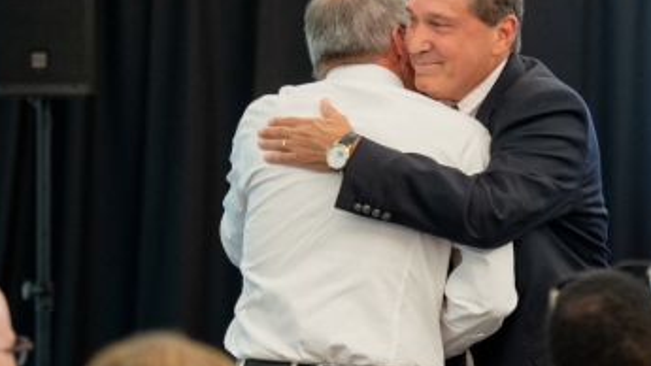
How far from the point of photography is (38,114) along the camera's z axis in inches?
390

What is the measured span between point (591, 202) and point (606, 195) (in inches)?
187

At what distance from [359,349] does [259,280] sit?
30cm

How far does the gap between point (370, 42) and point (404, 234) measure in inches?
17.6

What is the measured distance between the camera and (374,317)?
5.59 meters

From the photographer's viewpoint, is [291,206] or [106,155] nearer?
[291,206]

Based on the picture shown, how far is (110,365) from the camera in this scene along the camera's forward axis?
2.95 meters

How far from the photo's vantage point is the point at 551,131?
5.90 m

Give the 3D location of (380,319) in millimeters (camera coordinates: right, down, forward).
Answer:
(105, 262, 5588)

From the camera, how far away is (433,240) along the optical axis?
5.78 metres

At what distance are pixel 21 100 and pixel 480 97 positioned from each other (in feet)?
16.8

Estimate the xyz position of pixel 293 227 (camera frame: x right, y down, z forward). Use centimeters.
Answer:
(-6, 9, 573)

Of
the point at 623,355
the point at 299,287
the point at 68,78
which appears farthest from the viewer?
the point at 68,78

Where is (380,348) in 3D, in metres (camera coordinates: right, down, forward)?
(0.10, 0.31, 5.55)

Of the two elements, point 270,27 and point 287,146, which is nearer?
point 287,146

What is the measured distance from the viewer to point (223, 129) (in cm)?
1118

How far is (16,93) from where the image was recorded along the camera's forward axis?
9719mm

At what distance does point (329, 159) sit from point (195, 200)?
546cm

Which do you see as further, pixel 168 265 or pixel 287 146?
pixel 168 265

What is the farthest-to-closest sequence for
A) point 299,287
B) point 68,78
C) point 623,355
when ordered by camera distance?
point 68,78 → point 299,287 → point 623,355

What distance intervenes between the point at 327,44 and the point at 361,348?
2.36 feet

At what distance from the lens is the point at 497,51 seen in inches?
248

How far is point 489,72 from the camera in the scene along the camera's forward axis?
631 cm
